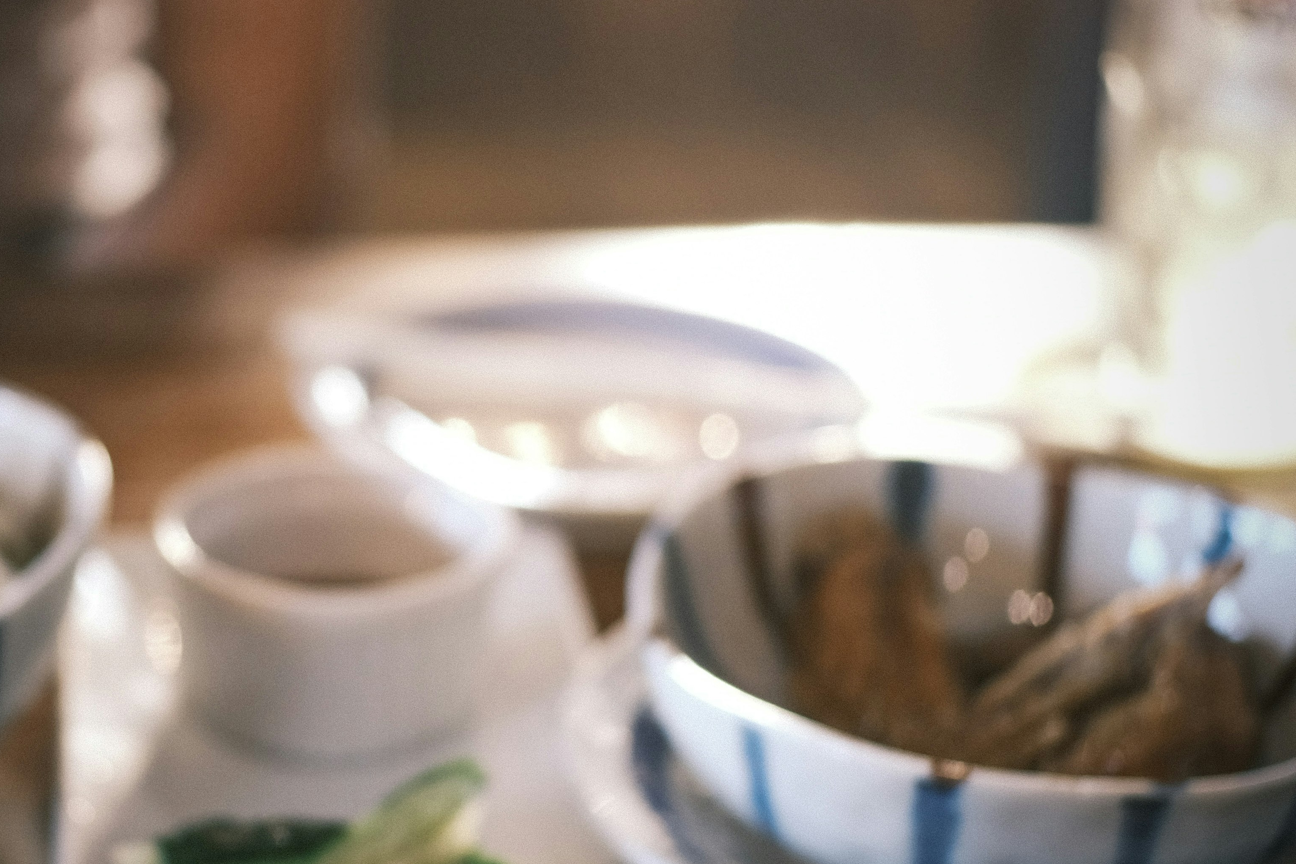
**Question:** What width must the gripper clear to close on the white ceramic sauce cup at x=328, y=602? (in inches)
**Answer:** About 2.5 in, judging by the image.

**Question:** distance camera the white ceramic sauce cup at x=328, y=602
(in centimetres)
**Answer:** Roughly 50.1 cm from the viewpoint.

